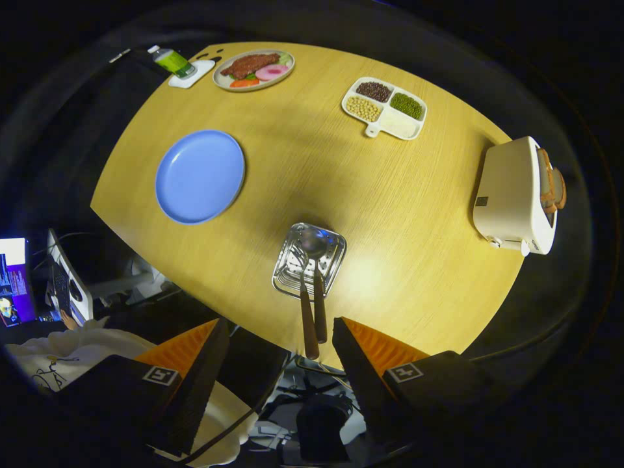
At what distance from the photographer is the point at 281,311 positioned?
344mm

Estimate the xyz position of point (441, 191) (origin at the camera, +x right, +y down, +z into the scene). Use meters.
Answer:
(0.243, -0.091, 0.336)

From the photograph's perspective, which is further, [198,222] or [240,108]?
[240,108]

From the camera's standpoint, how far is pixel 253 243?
350mm

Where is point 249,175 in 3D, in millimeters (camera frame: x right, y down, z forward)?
(-107, -120, 354)

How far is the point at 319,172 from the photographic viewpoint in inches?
13.79

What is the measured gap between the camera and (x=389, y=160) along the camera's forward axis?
0.34m

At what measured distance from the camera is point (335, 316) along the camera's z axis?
1.096ft

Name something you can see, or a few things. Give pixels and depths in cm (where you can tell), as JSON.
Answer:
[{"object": "small bottle", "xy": [171, 61]}, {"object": "wooden table", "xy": [413, 214], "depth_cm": 34.0}]

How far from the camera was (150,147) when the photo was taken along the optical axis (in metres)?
0.37

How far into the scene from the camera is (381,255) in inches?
13.35

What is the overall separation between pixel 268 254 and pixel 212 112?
14.98 inches

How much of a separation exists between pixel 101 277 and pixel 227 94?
4.551 feet

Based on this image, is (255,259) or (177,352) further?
(255,259)

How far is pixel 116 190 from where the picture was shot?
371 mm

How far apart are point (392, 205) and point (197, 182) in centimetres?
35.6

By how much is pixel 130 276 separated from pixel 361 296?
1468mm
